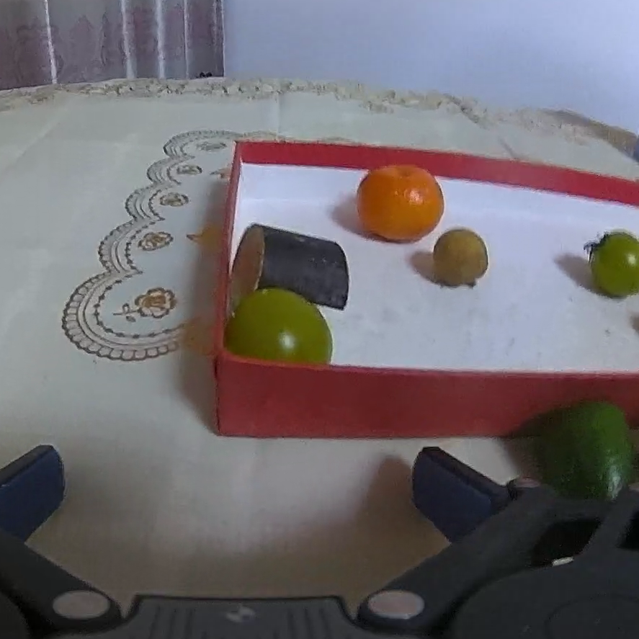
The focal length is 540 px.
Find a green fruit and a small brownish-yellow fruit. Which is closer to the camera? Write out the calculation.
Green fruit: pixel (272, 323), depth ≈ 16.6 cm
Small brownish-yellow fruit: pixel (460, 252), depth ≈ 22.8 cm
Compare the depths: 16.6 < 22.8
Closer to the camera: green fruit
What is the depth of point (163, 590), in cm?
12.8
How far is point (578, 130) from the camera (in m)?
0.529
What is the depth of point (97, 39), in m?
0.924
